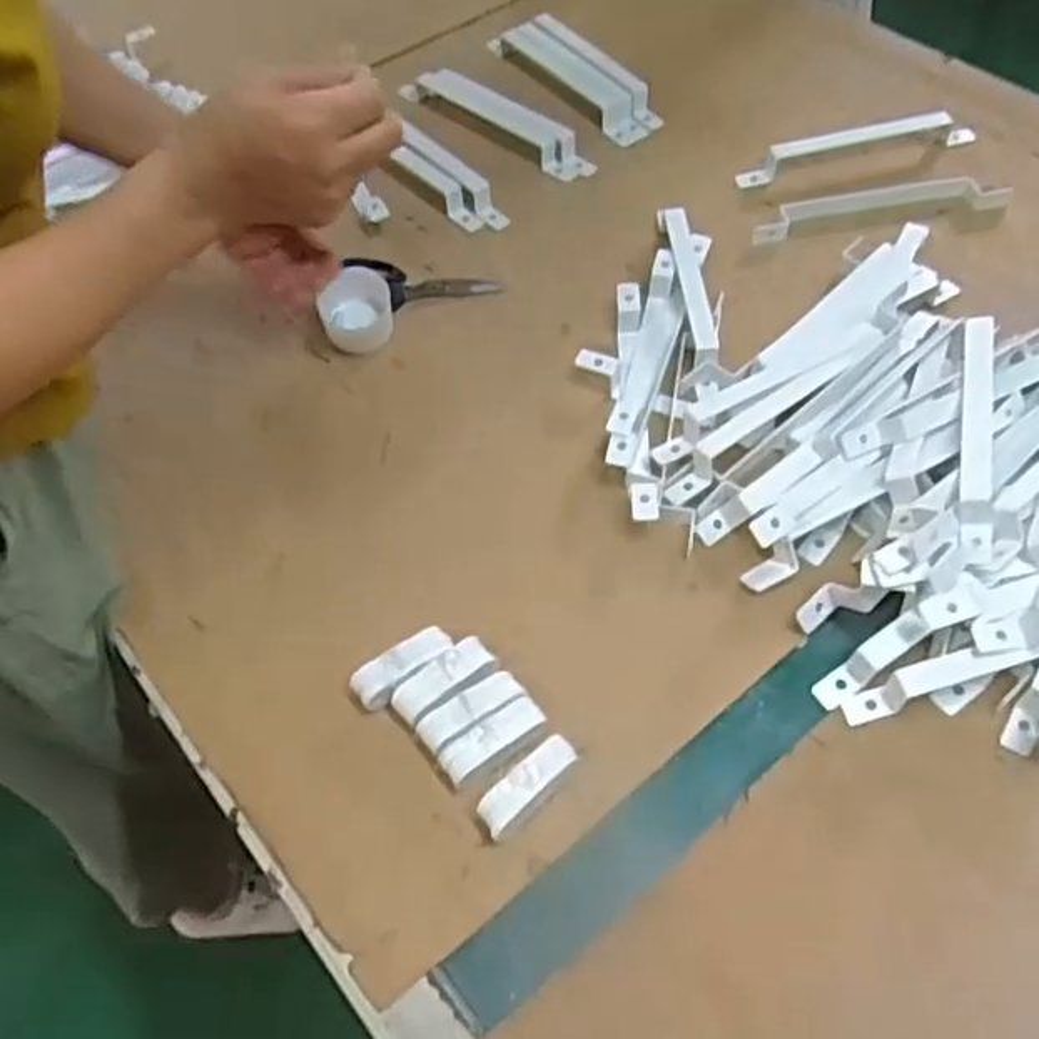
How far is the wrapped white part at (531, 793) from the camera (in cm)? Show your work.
Edges: (482, 826), (571, 744)
True span ≈ 8.1 cm
Span in pixels = √((571 − 482)² + (826 − 744)²) = 121 px
Focal length ≈ 960 px
Distance = focal length × true span ÷ span in pixels = 960 × 8.1 ÷ 121 = 64.3 cm
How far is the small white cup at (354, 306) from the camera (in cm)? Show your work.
Edges: (354, 266), (354, 355)
True span ≈ 8.2 cm
Span in pixels = 355 − 266 = 89 px
Distance = focal length × true span ÷ span in pixels = 960 × 8.2 ÷ 89 = 88.4 cm
